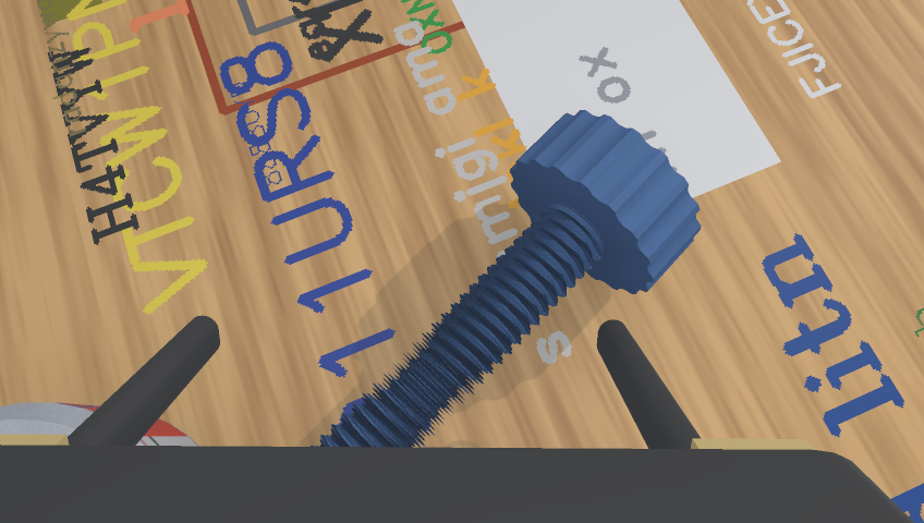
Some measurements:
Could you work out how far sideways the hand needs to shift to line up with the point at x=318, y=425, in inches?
Should be 1 inch left.

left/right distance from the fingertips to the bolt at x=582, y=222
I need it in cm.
Around 4 centimeters right.

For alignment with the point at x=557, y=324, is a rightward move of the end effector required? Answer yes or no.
Yes.

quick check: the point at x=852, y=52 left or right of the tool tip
I'm going with right.

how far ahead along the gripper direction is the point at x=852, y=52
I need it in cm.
Estimated 8 centimeters.

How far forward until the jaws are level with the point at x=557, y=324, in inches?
Around 1 inch forward.

